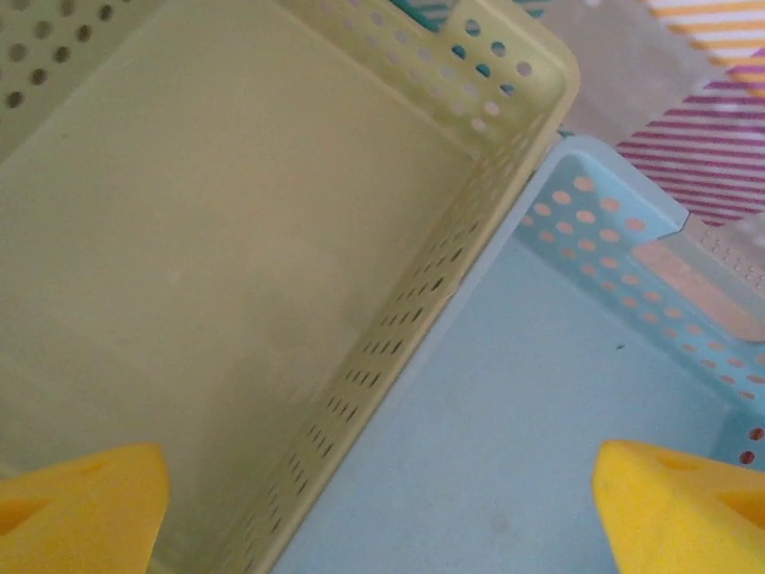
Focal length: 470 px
Input: If the robot picked up the green basket located at <215, 239> and carried it over to the blue basket located at <502, 419>, would it move up or down in the image?
Output: down
Input: Is the green basket located at <215, 239> on the right-hand or left-hand side of the blue basket located at <502, 419> in this picture?
Output: left
Input: Would the fingertips overshoot the green basket located at <215, 239> if the gripper advanced 20 centimeters?
Output: yes
